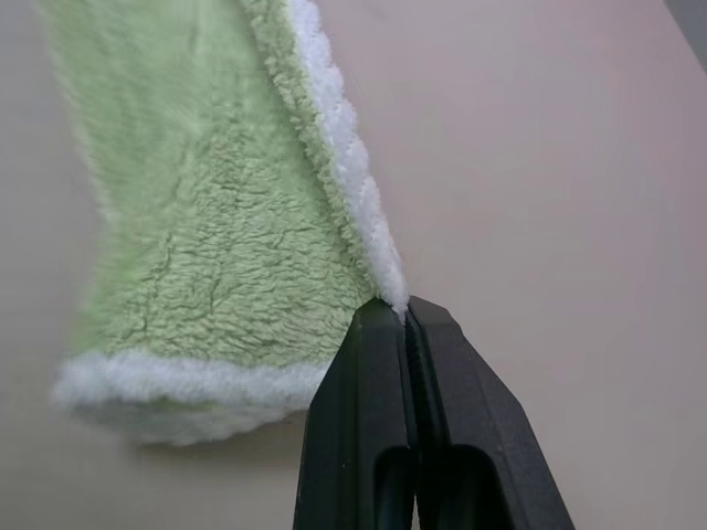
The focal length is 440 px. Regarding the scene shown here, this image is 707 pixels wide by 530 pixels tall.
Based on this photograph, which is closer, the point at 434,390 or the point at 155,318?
the point at 434,390

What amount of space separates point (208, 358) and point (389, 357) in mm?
41

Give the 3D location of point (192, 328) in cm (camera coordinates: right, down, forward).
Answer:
(-3.3, 1.3, 9.2)

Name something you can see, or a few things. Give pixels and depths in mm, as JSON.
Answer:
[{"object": "towel", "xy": [198, 209], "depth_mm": 102}]

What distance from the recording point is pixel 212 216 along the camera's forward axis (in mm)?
102

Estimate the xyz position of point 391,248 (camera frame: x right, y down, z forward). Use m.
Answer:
(0.009, -0.003, 0.091)

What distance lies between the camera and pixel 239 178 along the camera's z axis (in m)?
0.106

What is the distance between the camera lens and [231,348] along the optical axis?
93 millimetres

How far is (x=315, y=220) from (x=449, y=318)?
4.0 cm

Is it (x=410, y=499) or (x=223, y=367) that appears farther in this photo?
(x=223, y=367)

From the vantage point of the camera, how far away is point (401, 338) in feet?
0.259

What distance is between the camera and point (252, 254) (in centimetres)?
10.1

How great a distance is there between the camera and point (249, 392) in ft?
0.296

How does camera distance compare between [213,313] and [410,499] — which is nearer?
[410,499]

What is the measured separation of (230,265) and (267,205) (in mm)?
17

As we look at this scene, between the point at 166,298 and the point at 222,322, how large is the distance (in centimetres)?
1.3

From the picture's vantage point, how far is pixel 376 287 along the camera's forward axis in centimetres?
9.2

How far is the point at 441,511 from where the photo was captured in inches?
2.46
